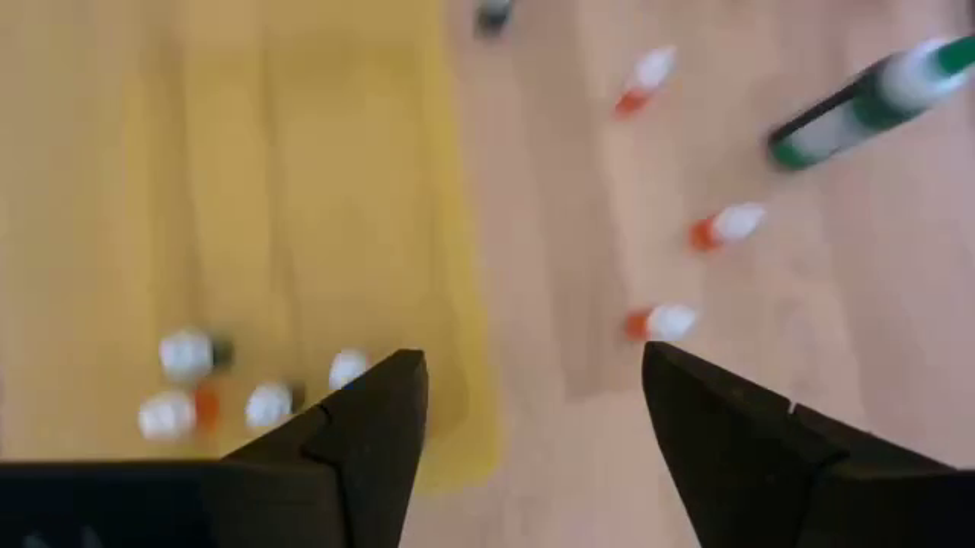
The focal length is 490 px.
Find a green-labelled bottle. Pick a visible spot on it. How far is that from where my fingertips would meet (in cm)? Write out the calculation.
Where the fingertips would meet: at (537, 359), depth ≈ 10.9 cm
Green-labelled bottle: at (911, 78), depth ≈ 22.9 cm
Ahead = object depth - fingertip depth = 22.9 - 10.9 = 12.0 cm
Right of the fingertips ≈ 18.7 cm
Down from the fingertips ≈ -11.1 cm
Distance = sqrt(ahead^2 + right^2 + down^2) = sqrt(12.0^2 + 18.7^2 + (-11.1)^2) = 24.8 cm
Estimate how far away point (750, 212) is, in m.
0.268
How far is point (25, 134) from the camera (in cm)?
25.3
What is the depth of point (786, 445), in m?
0.062
